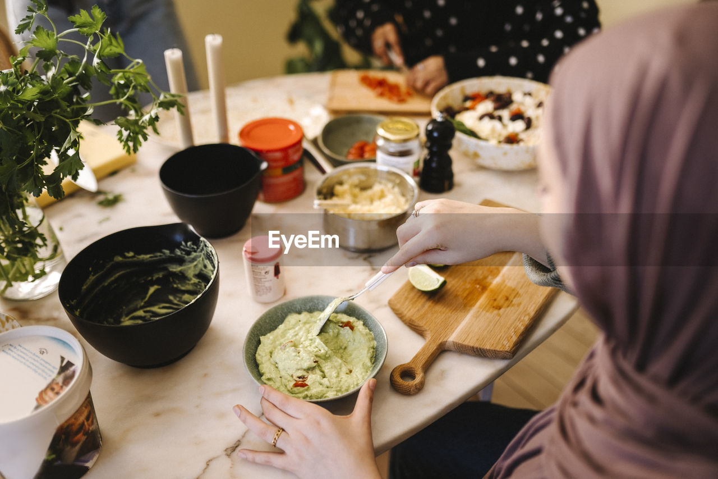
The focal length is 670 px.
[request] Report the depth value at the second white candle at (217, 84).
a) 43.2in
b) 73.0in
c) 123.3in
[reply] a) 43.2in
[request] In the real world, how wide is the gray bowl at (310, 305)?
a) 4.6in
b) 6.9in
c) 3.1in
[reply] b) 6.9in
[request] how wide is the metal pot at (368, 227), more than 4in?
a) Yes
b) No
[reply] a) Yes
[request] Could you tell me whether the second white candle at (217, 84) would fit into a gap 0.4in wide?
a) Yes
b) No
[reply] b) No
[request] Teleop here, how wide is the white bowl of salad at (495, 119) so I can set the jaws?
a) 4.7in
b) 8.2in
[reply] b) 8.2in
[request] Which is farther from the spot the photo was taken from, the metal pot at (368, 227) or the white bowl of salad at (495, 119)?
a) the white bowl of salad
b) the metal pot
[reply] a) the white bowl of salad
